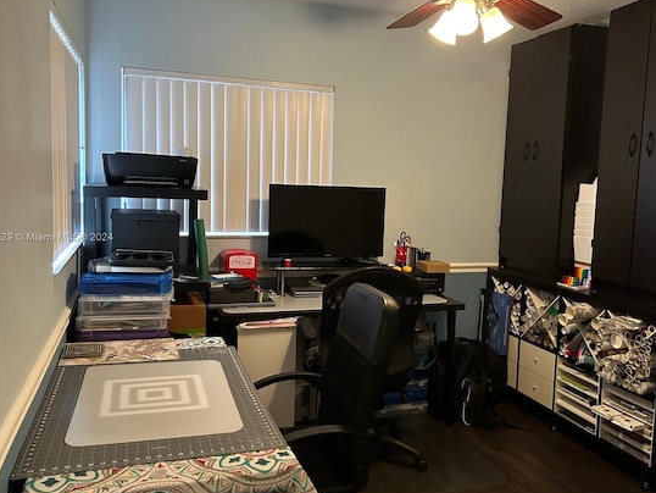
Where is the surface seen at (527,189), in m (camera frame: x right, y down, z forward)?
(1.28, -0.36, 3.68)

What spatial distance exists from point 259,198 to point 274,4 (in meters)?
1.13

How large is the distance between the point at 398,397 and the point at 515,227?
1.35m

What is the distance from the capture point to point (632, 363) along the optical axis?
9.13 feet

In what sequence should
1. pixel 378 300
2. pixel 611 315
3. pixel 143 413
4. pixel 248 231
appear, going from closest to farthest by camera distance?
1. pixel 143 413
2. pixel 378 300
3. pixel 611 315
4. pixel 248 231

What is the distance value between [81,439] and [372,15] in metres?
2.96

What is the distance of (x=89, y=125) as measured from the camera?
312 cm

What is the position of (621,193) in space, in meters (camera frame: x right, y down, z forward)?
(1.53, -0.28, 2.96)

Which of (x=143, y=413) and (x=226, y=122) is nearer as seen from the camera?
(x=143, y=413)

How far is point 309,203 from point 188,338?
125 centimetres

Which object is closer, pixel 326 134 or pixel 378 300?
pixel 378 300

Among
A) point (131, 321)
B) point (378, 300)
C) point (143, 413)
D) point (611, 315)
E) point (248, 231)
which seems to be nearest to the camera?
point (143, 413)

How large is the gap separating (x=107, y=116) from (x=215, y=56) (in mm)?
678

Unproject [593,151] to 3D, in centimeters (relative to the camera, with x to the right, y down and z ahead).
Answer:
(157, -56, 336)

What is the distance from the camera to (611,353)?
2945 mm

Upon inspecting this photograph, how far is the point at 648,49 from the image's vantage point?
110 inches

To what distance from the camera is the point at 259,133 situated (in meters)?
3.44

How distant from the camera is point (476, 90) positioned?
381 centimetres

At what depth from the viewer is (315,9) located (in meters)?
3.43

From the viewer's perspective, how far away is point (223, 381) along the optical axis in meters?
1.84

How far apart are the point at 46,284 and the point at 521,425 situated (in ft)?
9.00

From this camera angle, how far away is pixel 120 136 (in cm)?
319
